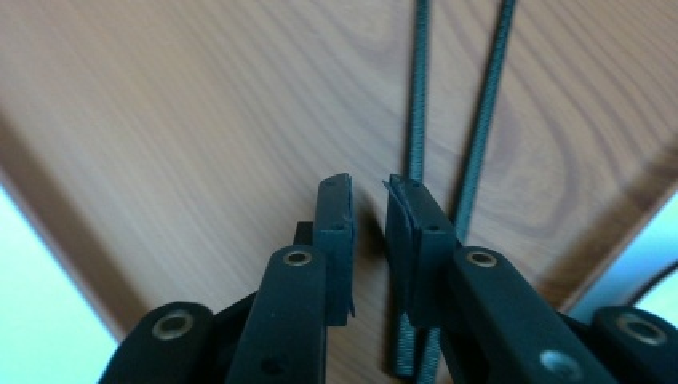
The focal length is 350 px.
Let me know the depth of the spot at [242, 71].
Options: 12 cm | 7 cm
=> 12 cm
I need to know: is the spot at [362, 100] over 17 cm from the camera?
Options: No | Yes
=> No
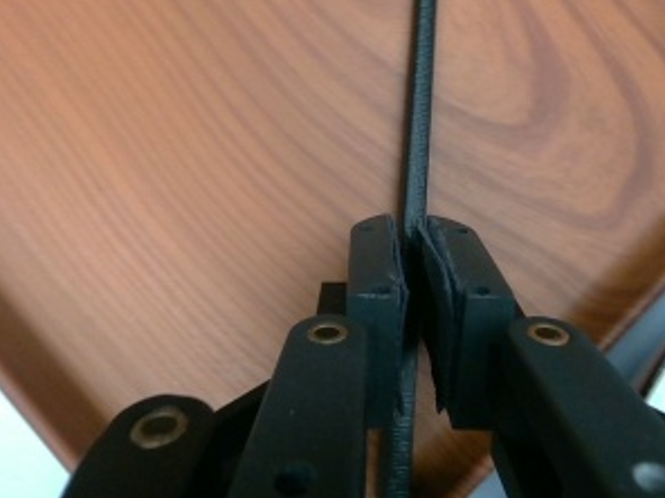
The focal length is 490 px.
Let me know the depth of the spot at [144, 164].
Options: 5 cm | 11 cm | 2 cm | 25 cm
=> 11 cm
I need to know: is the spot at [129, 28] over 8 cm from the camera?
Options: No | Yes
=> Yes
